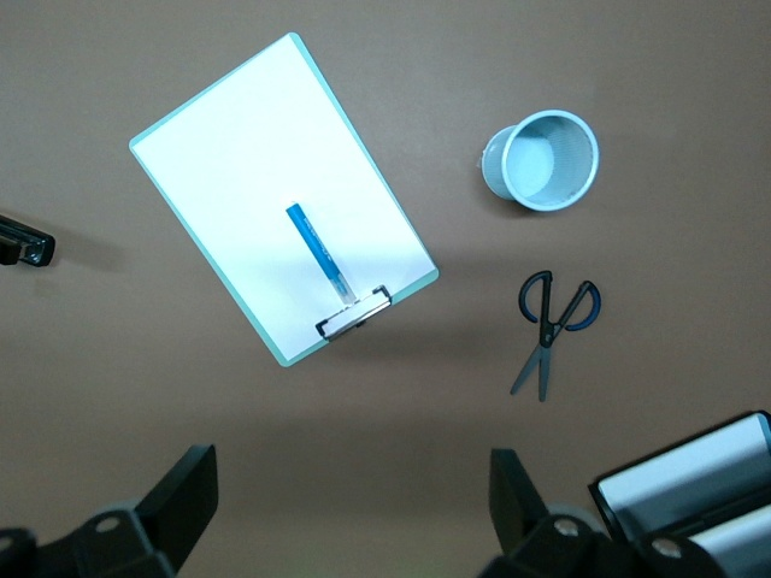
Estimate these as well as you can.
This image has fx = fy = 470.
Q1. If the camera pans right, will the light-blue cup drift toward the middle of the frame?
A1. Yes.

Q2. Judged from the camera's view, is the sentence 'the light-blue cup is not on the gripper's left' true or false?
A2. True.

